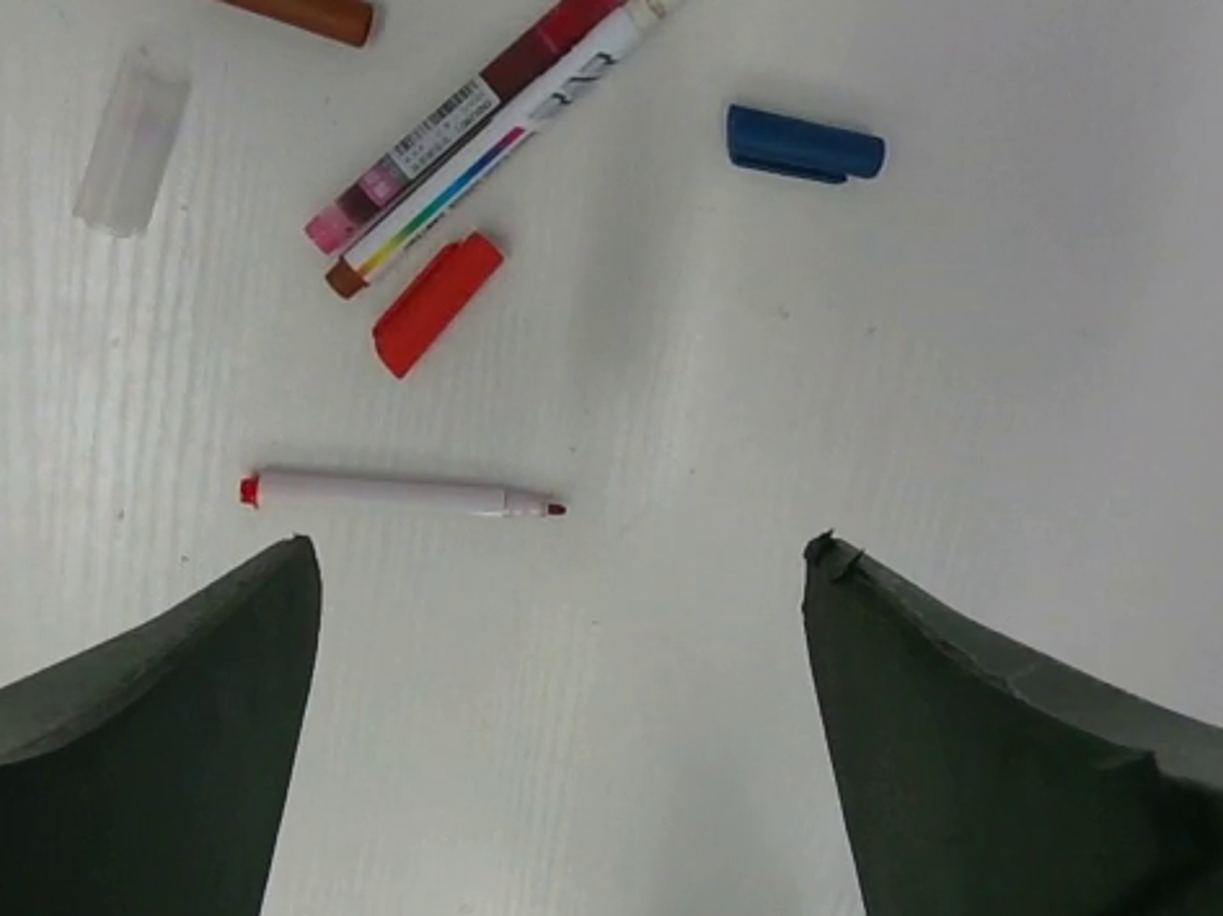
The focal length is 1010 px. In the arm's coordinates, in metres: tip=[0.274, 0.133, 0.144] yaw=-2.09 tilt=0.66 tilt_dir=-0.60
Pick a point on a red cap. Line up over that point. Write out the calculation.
Red cap: at (438, 304)
Going straight down, the gripper lands at: (531, 392)
Gap right in the image ≈ -0.025 m
Gap up in the image ≈ 0.025 m
Image right, in the arm's axes = (cos(yaw), sin(yaw)) = (cos(-2.09), sin(-2.09)) = (-0.496, -0.868)
Image up, in the arm's axes = (-sin(yaw), cos(yaw)) = (0.868, -0.496)
Move = gap right × image right + gap up × image up = -0.025 × (-0.496, -0.868) + 0.025 × (0.868, -0.496) = (0.034, 0.009) m
Target = tip + move = (0.274, 0.133) + (0.034, 0.009) = (0.308, 0.142) m
Length of the move = √(0.034² + 0.009²) = 0.035 m
Lined up before moving (within 0.02 m)? 0.035 ≥ 0.02, so no
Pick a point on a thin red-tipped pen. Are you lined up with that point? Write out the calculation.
Thin red-tipped pen: at (404, 495)
Going straight down, the gripper lands at: (531, 392)
Gap right in the image ≈ -0.035 m
Gap up in the image ≈ -0.028 m
Image right, in the arm's axes = (cos(yaw), sin(yaw)) = (cos(-2.09), sin(-2.09)) = (-0.496, -0.868)
Image up, in the arm's axes = (-sin(yaw), cos(yaw)) = (0.868, -0.496)
Move = gap right × image right + gap up × image up = -0.035 × (-0.496, -0.868) + (-0.028) × (0.868, -0.496) = (-0.007, 0.044) m
Target = tip + move = (0.274, 0.133) + (-0.007, 0.044) = (0.267, 0.177) m
Length of the move = √((-0.007)² + 0.044²) = 0.045 m
Lined up (within 0.02 m)? 0.045 ≥ 0.02, so no
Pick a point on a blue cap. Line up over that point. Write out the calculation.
Blue cap: at (805, 143)
Going straight down, the gripper lands at: (531, 392)
Gap right in the image ≈ 0.069 m
Gap up in the image ≈ 0.066 m
Image right, in the arm's axes = (cos(yaw), sin(yaw)) = (cos(-2.09), sin(-2.09)) = (-0.496, -0.868)
Image up, in the arm's axes = (-sin(yaw), cos(yaw)) = (0.868, -0.496)
Move = gap right × image right + gap up × image up = 0.069 × (-0.496, -0.868) + 0.066 × (0.868, -0.496) = (0.023, -0.093) m
Target = tip + move = (0.274, 0.133) + (0.023, -0.093) = (0.297, 0.040) m
Length of the move = √(0.023² + (-0.093)²) = 0.096 m
Lined up before moving (within 0.02 m)? 0.096 ≥ 0.02, so no
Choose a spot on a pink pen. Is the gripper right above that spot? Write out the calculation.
Pink pen: at (487, 86)
Going straight down, the gripper lands at: (531, 392)
Gap right in the image ≈ -0.011 m
Gap up in the image ≈ 0.078 m
Image right, in the arm's axes = (cos(yaw), sin(yaw)) = (cos(-2.09), sin(-2.09)) = (-0.496, -0.868)
Image up, in the arm's axes = (-sin(yaw), cos(yaw)) = (0.868, -0.496)
Move = gap right × image right + gap up × image up = -0.011 × (-0.496, -0.868) + 0.078 × (0.868, -0.496) = (0.073, -0.029) m
Target = tip + move = (0.274, 0.133) + (0.073, -0.029) = (0.347, 0.104) m
Length of the move = √(0.073² + (-0.029)²) = 0.079 m
Lined up (within 0.02 m)? 0.079 ≥ 0.02, so no
